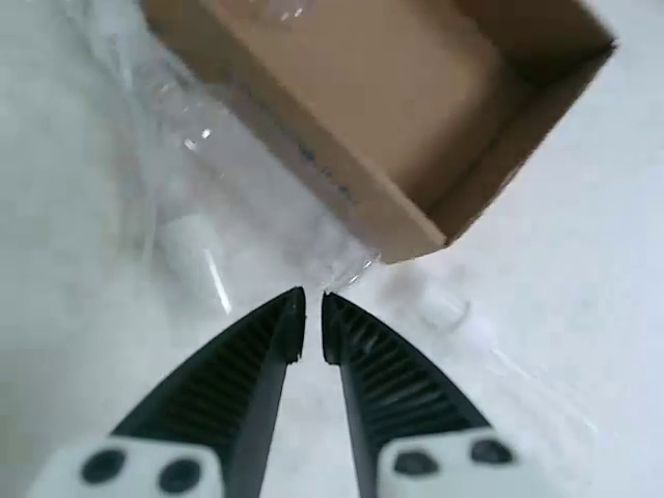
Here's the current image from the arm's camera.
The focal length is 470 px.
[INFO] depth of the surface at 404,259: 21.0 cm
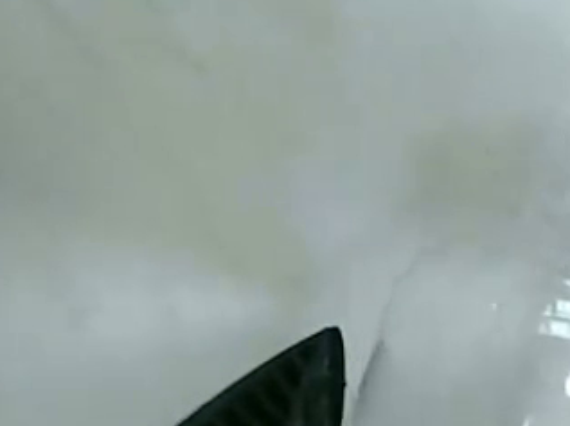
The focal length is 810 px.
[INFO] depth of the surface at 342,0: 13.4 cm
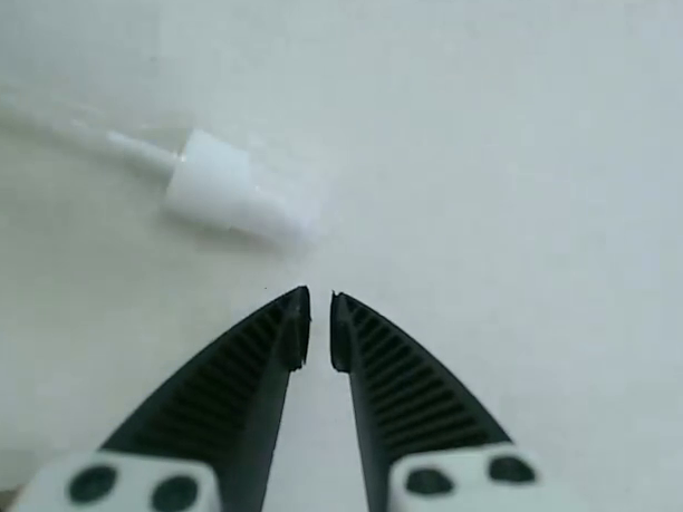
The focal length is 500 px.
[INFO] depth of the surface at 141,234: 16.4 cm
